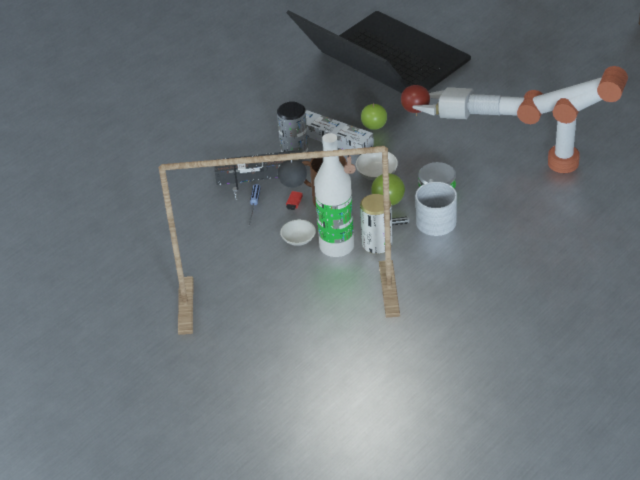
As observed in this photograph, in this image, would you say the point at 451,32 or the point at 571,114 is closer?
the point at 571,114

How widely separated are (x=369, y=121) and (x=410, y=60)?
28.8 cm

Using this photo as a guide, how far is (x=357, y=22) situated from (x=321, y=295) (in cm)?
99.4

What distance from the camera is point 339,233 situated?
2998 millimetres

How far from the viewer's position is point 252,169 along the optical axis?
3218 millimetres

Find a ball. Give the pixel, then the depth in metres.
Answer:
[292, 173], 2.699 metres

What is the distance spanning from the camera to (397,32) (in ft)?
11.860

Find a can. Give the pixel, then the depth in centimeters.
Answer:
(437, 174), 317.0 centimeters

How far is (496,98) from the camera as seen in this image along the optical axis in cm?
318.8

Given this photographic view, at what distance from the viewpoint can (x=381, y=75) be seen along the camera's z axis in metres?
3.409

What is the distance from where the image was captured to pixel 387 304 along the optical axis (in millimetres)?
2917

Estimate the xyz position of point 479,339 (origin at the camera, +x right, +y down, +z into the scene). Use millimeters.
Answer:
(323, 201, 2848)

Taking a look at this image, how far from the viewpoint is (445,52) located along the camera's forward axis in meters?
3.541

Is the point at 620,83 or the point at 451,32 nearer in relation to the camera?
the point at 620,83

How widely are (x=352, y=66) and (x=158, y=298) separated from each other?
886mm

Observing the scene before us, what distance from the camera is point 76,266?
3069 millimetres

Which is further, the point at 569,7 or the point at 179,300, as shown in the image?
the point at 569,7

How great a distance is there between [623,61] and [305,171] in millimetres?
1144

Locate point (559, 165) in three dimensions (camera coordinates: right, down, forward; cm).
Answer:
(54.1, -16.8, 318.4)
